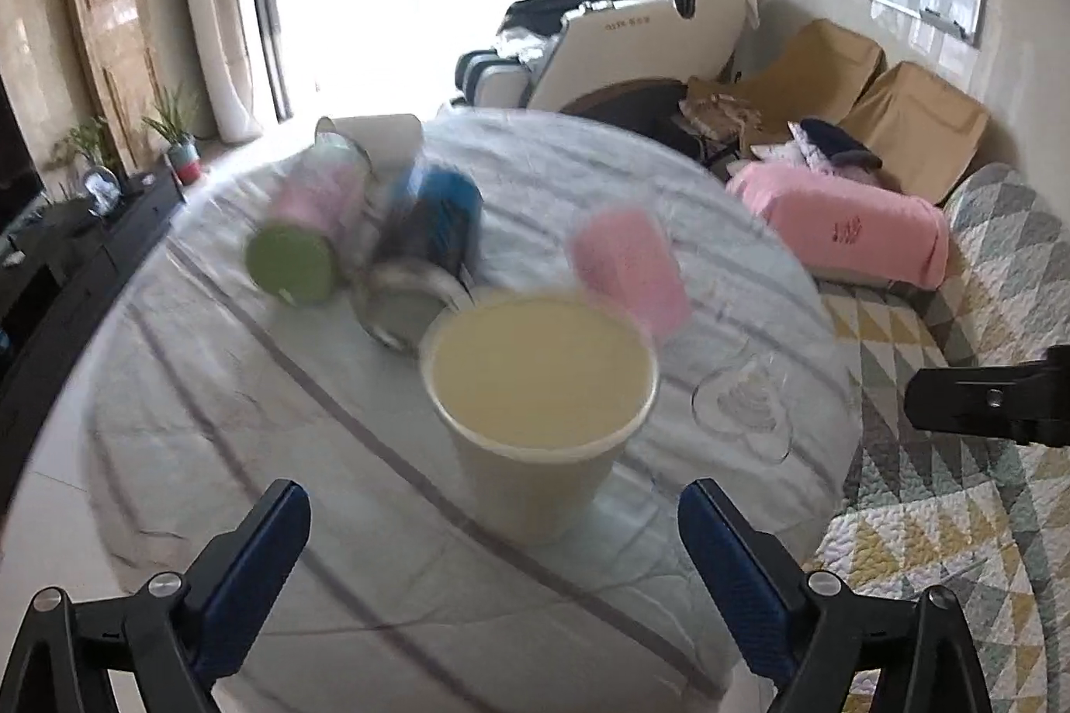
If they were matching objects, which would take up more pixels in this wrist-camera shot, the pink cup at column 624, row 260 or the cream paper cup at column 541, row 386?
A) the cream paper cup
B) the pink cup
A
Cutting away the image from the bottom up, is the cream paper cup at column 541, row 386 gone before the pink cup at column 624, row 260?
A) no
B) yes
B
